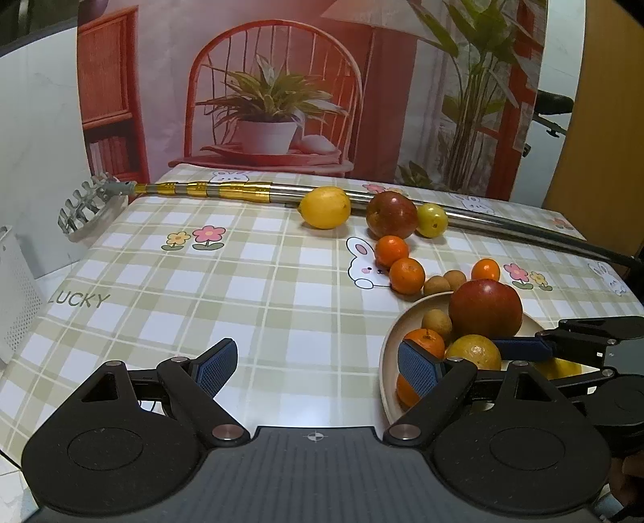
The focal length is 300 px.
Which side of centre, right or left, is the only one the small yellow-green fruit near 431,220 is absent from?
Left.
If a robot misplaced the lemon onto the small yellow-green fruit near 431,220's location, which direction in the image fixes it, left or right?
Left.
